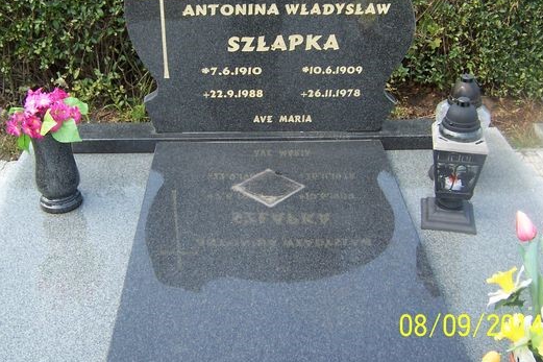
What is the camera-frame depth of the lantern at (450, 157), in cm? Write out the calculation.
Edge pixels: (466, 96), (446, 231)
Actual size parallel to the image plane ≈ 38.3 cm
Size in the image = sqrt((466 - 446)^2 + (231 - 96)^2) = 136 px
Focal length ≈ 640 px
Depth = focal length * actual size / size in the image = 640 * 38.3 / 136 = 180.2 cm
